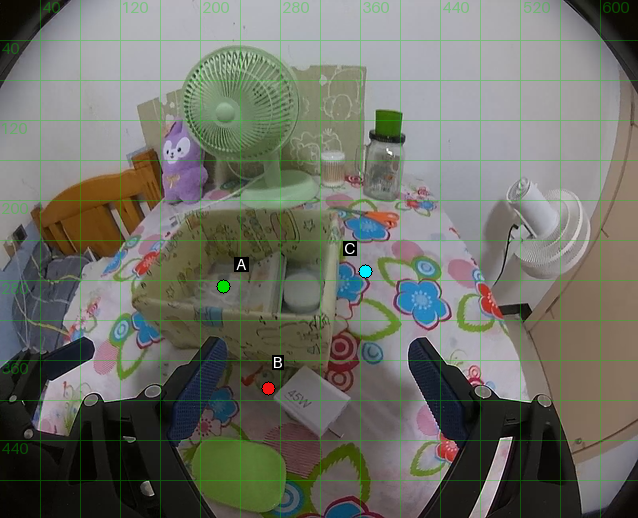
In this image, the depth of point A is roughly 11.1 inches.
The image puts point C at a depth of 13.5 inches.
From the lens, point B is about 9.0 inches away.
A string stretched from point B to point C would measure 8.0 inches.
